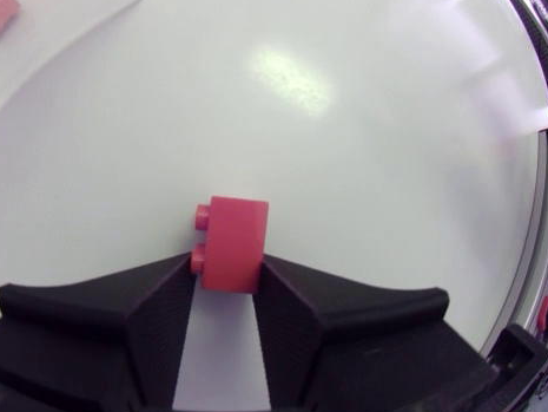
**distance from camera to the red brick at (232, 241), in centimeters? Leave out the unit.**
9.5

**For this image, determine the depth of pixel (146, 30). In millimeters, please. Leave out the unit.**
107

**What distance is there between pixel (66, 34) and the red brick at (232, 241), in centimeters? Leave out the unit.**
15.1

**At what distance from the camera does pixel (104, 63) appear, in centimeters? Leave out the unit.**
10.2

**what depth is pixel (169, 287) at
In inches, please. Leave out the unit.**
2.6

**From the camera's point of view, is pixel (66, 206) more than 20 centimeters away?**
No.

